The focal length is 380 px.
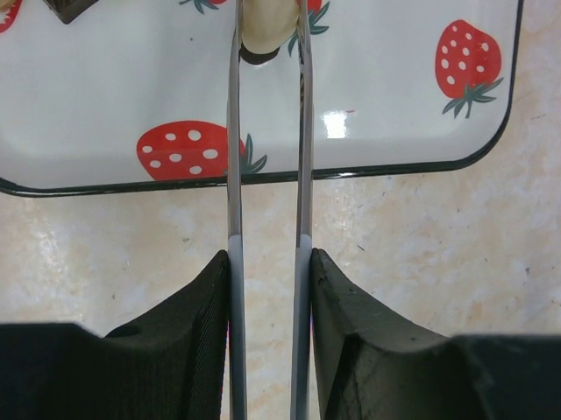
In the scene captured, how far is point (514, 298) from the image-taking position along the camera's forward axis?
0.330m

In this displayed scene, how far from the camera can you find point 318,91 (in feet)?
0.821

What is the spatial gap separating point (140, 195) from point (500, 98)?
0.835 ft

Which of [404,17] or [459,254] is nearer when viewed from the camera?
[404,17]

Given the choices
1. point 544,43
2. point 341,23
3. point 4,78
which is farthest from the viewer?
point 544,43

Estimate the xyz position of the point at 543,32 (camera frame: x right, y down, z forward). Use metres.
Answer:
(0.192, -0.130, 0.278)

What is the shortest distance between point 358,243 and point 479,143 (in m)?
0.112

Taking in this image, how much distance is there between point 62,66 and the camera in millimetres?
216

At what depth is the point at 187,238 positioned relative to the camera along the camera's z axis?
0.258m

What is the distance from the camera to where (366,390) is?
0.065m

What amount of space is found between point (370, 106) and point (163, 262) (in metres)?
0.178

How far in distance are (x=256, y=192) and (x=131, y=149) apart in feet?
0.281

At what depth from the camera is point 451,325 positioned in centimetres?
32.3

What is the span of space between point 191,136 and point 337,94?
3.94 inches

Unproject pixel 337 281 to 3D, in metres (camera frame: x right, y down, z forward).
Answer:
(0.016, 0.021, 0.110)

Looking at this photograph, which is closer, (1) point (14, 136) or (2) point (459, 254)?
(1) point (14, 136)

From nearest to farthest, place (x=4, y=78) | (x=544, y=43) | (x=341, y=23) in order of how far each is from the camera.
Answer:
1. (x=4, y=78)
2. (x=341, y=23)
3. (x=544, y=43)

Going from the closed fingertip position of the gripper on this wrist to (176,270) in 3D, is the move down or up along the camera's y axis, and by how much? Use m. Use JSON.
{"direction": "down", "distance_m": 0.023}

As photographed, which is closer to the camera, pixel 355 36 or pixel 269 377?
pixel 355 36

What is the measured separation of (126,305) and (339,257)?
0.514 feet

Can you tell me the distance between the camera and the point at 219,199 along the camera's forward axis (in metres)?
0.257

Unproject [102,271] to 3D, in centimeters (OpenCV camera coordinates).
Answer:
(-12.0, 4.2, 25.2)

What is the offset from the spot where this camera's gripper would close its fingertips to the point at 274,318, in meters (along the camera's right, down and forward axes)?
(-0.001, 0.063, 0.138)

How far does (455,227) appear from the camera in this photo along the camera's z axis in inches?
11.85

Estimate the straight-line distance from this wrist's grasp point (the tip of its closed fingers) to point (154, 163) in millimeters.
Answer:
125

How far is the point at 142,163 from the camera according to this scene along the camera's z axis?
0.235 metres

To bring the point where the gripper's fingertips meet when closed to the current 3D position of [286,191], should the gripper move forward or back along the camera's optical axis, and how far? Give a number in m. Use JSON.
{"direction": "forward", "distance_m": 0.116}
